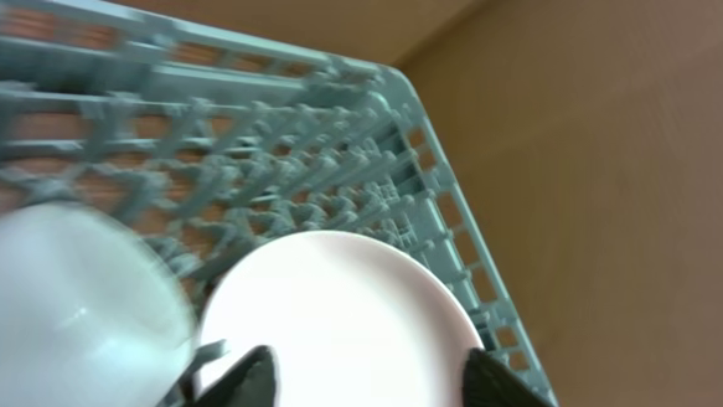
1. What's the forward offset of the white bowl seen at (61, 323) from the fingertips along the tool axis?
The gripper's remaining advance to be level with the white bowl seen at (61, 323) is 0.04 m.
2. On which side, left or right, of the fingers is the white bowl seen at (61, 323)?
Compared with the jaws, the white bowl seen at (61, 323) is off to the left.
